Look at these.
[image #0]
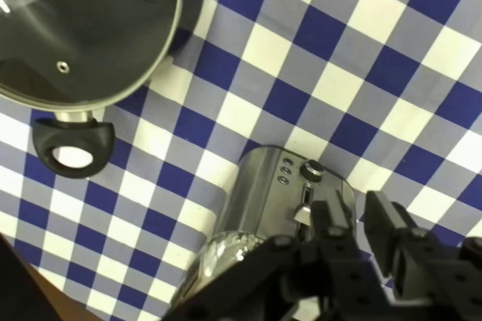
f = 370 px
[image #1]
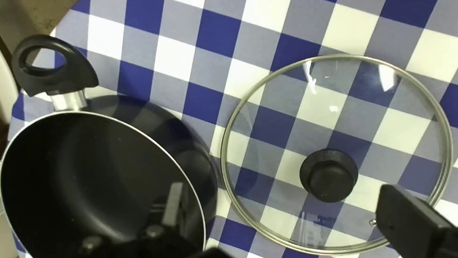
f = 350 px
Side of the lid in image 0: left.
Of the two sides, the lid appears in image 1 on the right.
